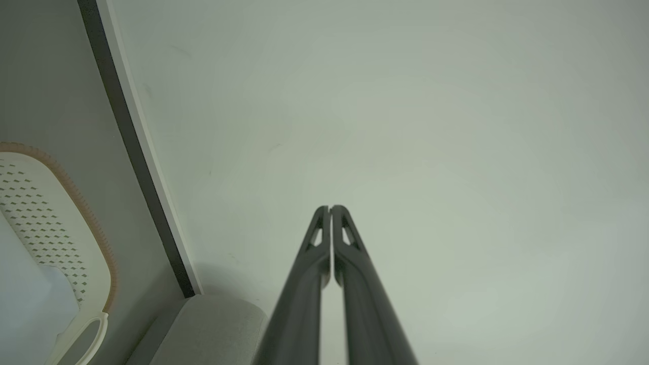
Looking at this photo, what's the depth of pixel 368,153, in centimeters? 59.4
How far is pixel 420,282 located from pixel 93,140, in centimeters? 94.2
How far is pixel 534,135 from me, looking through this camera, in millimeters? 562
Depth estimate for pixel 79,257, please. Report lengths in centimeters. 37.6
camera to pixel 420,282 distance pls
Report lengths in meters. 0.795
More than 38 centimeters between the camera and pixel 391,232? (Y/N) Y
